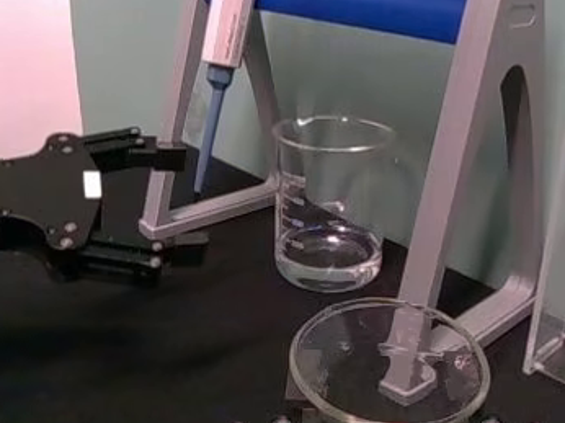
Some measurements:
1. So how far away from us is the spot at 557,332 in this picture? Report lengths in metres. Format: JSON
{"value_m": 0.416}
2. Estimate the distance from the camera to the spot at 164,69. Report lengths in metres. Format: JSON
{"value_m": 0.837}
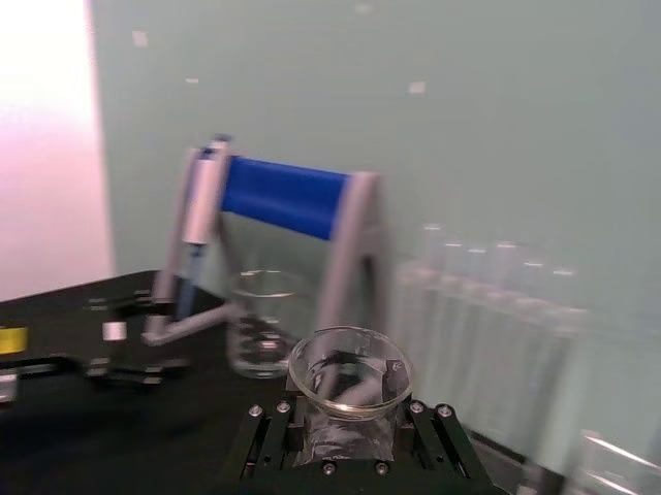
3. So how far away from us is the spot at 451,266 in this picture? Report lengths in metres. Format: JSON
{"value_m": 0.383}
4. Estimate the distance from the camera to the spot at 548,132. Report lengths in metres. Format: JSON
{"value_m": 0.352}
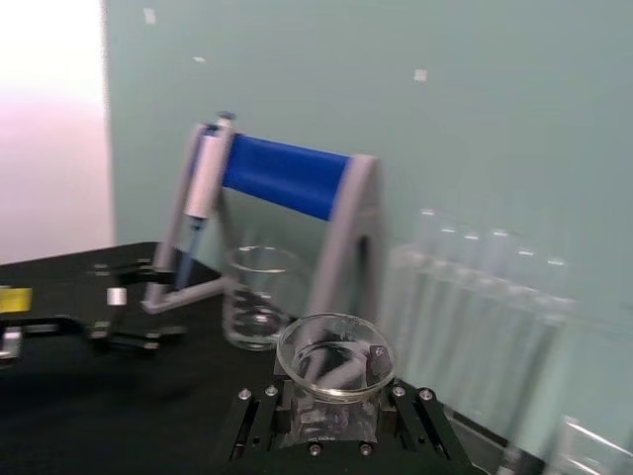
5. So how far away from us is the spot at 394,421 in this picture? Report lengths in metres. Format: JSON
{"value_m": 0.138}
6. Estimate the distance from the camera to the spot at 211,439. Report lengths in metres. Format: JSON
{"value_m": 0.366}
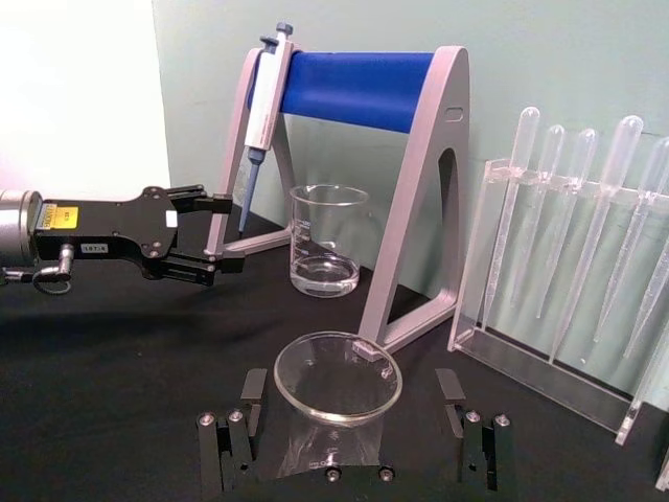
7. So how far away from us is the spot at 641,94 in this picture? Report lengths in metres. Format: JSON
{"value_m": 0.312}
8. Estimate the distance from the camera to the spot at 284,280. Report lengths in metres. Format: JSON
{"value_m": 0.522}
